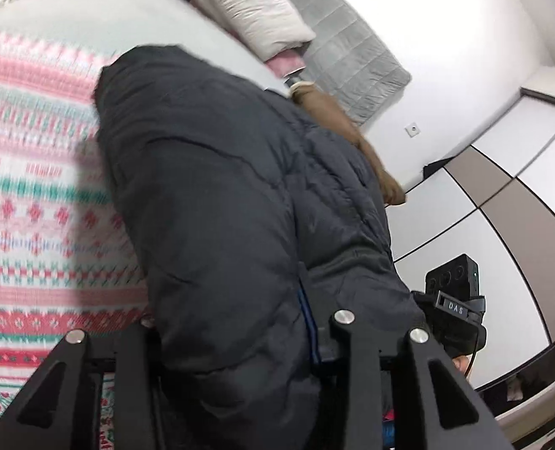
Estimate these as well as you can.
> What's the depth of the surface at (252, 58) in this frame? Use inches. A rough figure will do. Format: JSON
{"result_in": 40}
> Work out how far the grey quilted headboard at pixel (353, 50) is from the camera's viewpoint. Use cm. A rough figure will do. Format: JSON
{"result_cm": 139}
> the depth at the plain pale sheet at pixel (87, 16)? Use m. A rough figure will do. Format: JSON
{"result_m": 0.31}
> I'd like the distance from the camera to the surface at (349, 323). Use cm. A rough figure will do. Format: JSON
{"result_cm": 8}
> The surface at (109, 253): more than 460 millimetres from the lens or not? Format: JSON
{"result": false}
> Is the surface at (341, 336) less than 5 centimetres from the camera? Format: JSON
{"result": false}
